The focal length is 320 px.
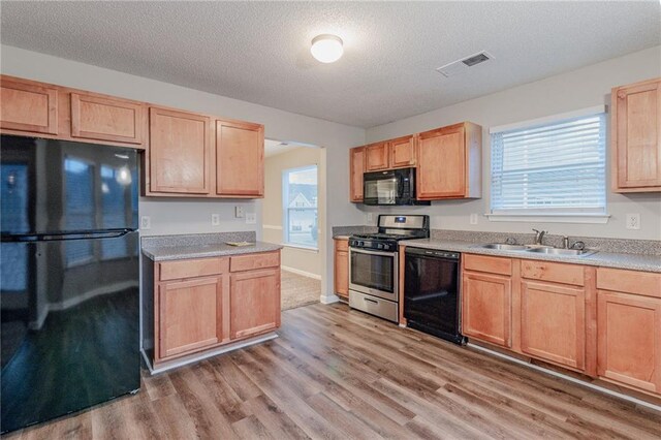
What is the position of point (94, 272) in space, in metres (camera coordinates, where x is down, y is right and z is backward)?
(0.33, -1.51, -2.07)

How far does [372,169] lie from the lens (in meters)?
4.38

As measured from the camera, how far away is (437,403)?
215cm

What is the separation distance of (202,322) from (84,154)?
153cm

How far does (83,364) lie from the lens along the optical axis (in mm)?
2047

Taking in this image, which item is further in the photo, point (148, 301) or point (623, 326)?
point (148, 301)

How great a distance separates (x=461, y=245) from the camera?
3.19 metres

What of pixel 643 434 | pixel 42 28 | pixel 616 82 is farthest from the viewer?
pixel 616 82

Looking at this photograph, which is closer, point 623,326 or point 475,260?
point 623,326

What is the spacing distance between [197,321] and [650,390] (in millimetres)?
3212

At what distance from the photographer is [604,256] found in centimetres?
239

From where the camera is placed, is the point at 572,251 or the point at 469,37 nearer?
the point at 469,37

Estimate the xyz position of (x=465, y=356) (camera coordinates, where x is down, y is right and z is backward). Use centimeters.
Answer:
(120, 118, -283)

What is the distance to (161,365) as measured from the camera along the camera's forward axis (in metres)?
2.60

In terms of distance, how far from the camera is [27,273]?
1844 millimetres

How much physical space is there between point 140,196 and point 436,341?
3.10m

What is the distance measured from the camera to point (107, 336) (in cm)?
214

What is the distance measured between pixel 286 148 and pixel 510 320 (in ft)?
15.6

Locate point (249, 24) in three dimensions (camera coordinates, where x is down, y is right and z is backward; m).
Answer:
(-1.30, -0.54, -2.15)

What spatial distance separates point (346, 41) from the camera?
2.37 meters

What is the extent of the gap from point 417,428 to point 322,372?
877mm

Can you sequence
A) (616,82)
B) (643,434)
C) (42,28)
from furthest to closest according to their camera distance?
(616,82), (42,28), (643,434)

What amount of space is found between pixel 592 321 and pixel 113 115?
387 cm
